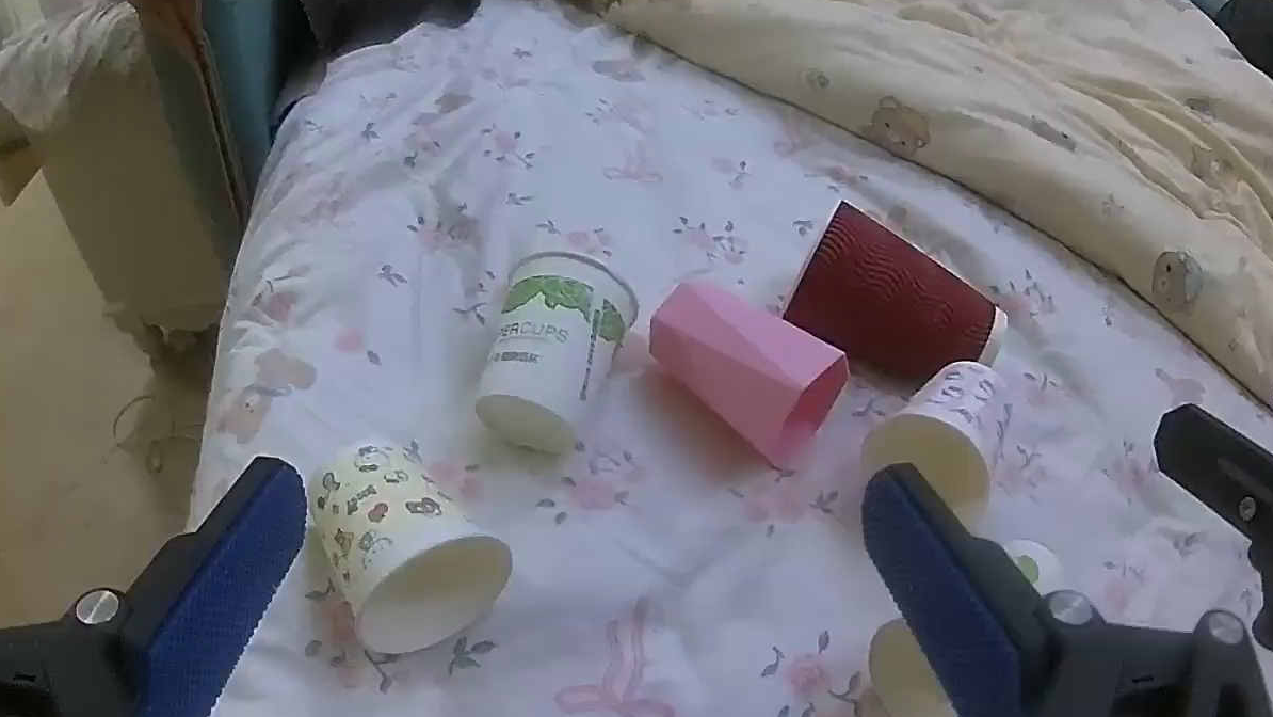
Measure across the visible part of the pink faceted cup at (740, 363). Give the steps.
Physical size ≈ 5.7 cm
Endpoints: (711, 410), (773, 313)
Apparent size = √((773 - 711)² + (410 - 313)²) = 115 px
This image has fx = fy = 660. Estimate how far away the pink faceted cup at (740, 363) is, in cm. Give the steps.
Distance from the camera = focal length × physical size / apparent size = 660 × 5.7 / 115 = 32.7 cm
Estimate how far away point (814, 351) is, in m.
0.297
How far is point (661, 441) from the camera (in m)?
0.324
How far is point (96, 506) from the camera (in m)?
0.728
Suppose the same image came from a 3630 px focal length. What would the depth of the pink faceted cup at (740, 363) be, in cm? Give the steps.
Distance from the camera = focal length × physical size / apparent size = 3630 × 5.7 / 115 = 179.9 cm
